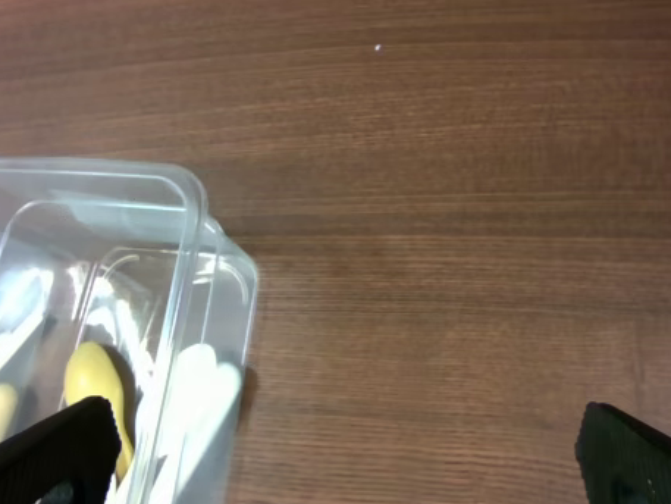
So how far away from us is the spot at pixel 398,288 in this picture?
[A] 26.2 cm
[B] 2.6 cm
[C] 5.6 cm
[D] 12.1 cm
A
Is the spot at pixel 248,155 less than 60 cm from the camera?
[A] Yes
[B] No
A
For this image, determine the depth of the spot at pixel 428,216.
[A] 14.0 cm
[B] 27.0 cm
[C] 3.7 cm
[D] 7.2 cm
B
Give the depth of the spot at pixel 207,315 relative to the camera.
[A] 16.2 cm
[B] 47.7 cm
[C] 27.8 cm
C
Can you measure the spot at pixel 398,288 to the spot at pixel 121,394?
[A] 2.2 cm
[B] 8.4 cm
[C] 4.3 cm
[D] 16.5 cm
D
